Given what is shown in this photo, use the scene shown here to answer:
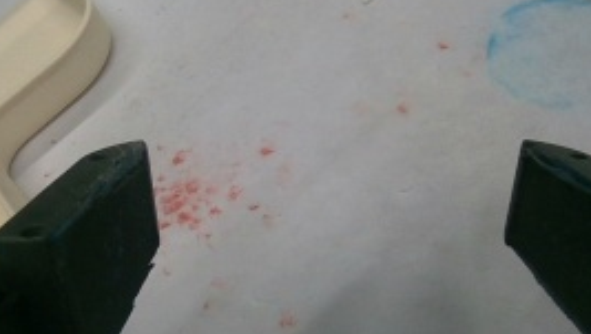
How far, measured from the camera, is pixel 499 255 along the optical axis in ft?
0.39

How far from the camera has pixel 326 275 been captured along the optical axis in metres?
0.13

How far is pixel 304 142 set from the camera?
158mm

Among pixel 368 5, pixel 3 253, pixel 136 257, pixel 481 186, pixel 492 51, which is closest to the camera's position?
pixel 3 253

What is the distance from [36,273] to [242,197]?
0.278ft

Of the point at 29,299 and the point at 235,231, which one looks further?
the point at 235,231

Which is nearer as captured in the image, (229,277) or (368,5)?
(229,277)

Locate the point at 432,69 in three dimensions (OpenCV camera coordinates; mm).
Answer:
(45, -32, 160)

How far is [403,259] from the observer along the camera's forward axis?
125mm

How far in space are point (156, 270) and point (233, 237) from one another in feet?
0.09

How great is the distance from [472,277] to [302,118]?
0.08m

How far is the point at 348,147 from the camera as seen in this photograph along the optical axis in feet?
0.50

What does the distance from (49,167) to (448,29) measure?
6.12 inches

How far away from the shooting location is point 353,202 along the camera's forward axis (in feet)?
0.46

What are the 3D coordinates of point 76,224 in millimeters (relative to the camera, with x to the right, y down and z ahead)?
(-34, 9, 75)

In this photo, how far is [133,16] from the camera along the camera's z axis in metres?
0.23

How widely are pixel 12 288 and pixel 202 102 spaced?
0.391ft

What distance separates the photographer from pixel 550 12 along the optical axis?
0.16 m

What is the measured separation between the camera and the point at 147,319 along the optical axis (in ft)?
0.45

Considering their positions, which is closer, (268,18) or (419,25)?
(419,25)

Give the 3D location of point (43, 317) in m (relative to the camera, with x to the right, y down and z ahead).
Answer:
(-0.038, 0.023, 0.072)

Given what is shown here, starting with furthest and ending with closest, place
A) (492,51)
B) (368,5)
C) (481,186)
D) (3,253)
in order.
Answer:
(368,5), (492,51), (481,186), (3,253)

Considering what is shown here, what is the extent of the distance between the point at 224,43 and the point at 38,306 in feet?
0.48
